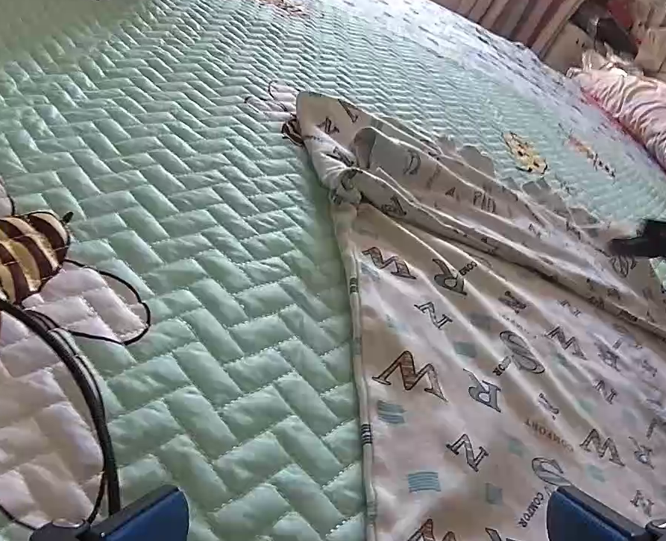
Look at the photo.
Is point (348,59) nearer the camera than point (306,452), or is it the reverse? point (306,452)
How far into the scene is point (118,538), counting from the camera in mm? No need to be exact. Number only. 93
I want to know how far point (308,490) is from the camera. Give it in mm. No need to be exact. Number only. 188
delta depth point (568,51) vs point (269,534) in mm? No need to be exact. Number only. 2097
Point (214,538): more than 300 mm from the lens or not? nope
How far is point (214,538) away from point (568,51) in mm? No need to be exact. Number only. 2627
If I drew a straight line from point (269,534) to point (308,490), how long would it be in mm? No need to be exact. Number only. 24
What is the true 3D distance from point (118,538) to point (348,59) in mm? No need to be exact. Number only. 602
